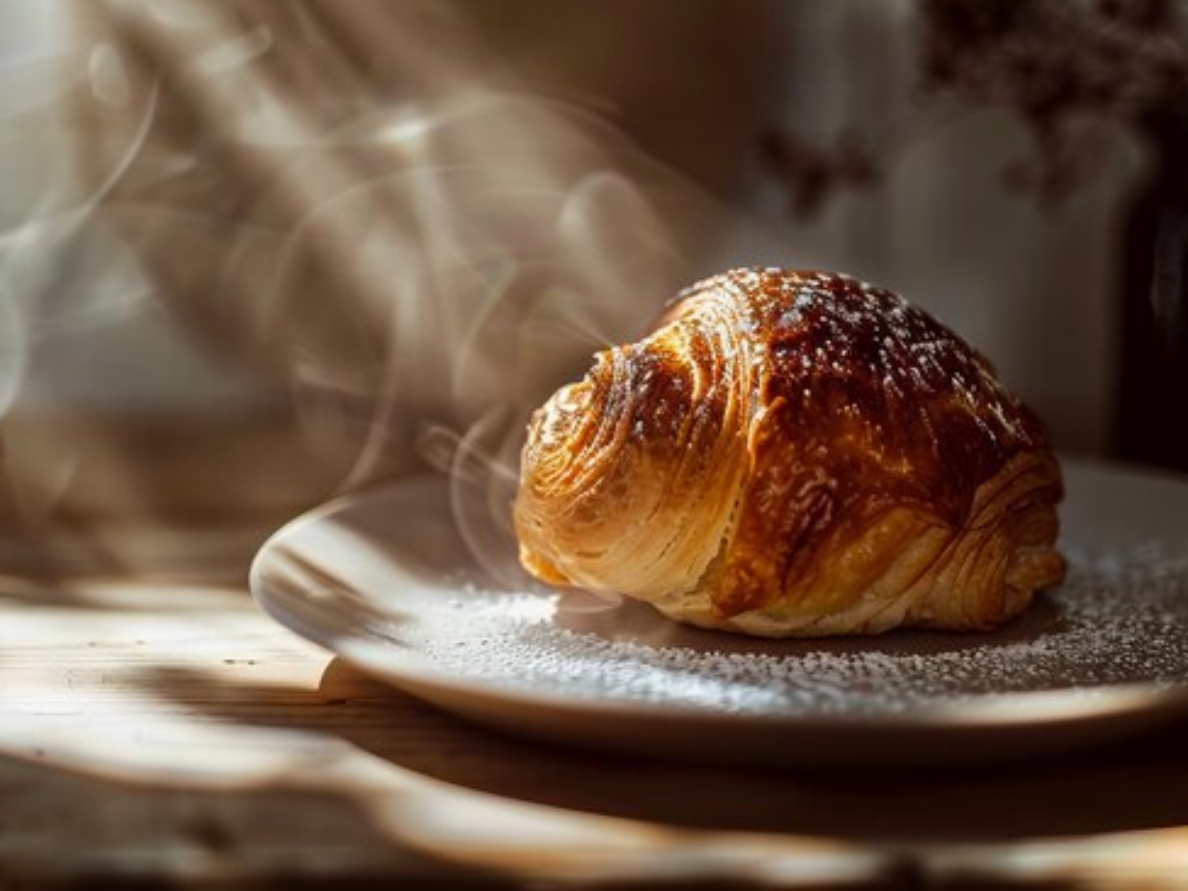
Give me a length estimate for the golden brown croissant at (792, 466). 10.5 cm.
